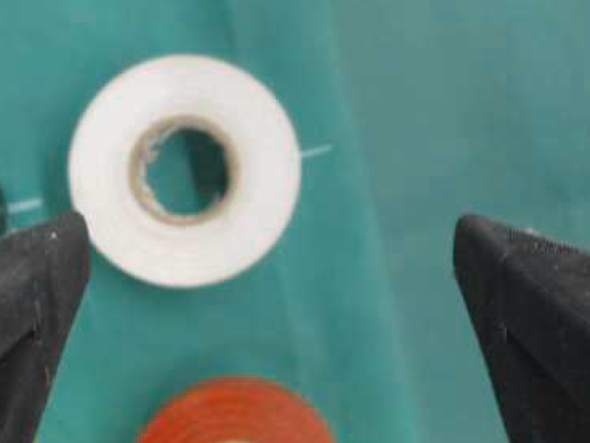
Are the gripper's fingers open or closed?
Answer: The gripper's fingers are open, with a wide gap between them.
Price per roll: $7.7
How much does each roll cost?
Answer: Each roll costs $7.7.
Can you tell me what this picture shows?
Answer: A blurry view past two dark gripper fingers shows a white roll that looks like tape on a green surface, with part of a round orange-red object at the bottom edge.
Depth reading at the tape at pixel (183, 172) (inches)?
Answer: 14.2 inches.
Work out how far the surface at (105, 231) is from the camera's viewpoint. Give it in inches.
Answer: 13.5 inches.
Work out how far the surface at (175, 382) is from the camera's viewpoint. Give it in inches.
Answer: 14.3 inches.
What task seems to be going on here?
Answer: Probably picking up or sorting rolls of tape.
